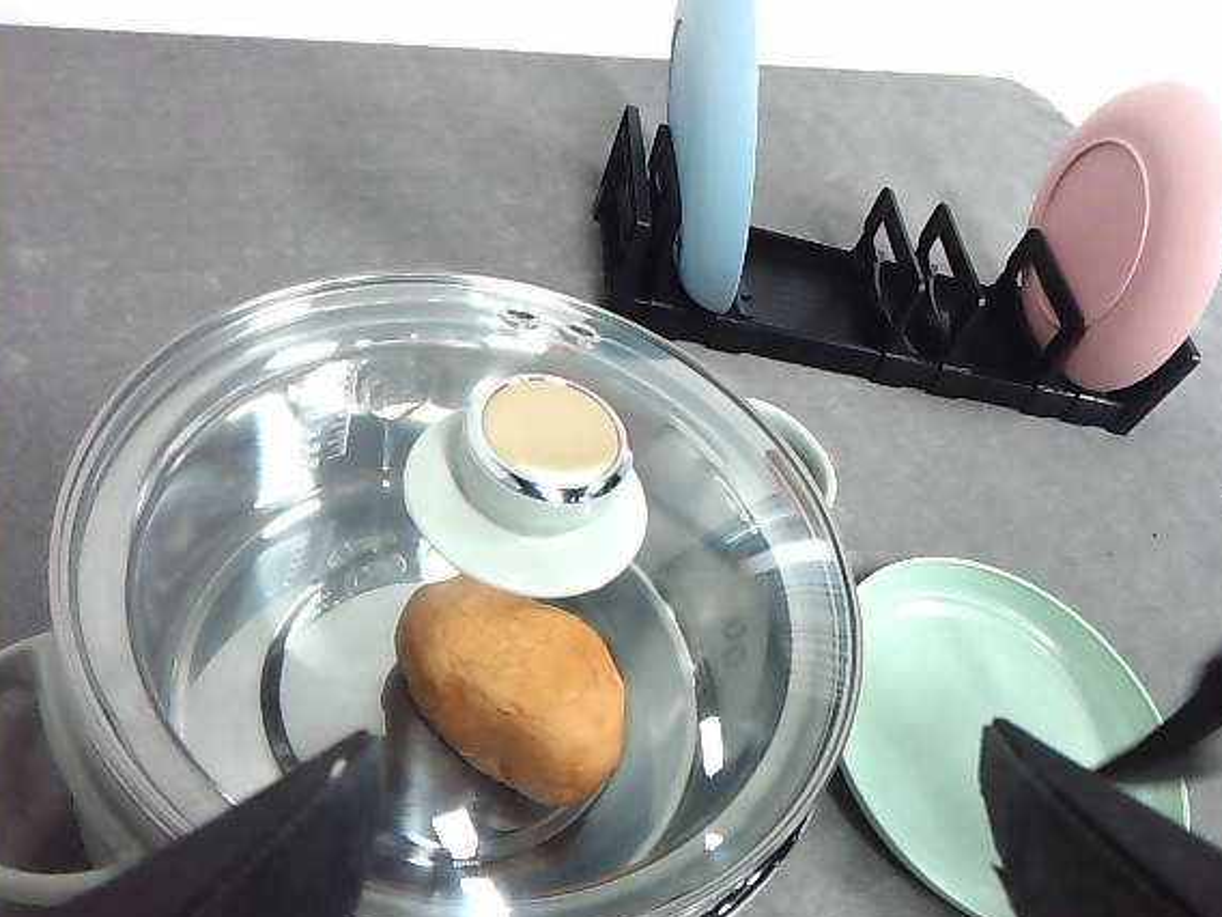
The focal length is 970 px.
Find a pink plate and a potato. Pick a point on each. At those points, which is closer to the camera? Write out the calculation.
Pink plate: pixel (1121, 227), depth ≈ 62.5 cm
Potato: pixel (513, 689), depth ≈ 32.6 cm
Compare the depths: 32.6 < 62.5
Closer: potato
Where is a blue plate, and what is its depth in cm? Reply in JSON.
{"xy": [713, 140], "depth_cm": 50.9}
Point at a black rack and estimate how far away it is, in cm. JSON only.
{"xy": [842, 291], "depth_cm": 71.0}
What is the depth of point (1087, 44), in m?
1.089
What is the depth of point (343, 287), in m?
0.349
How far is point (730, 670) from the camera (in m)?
0.392
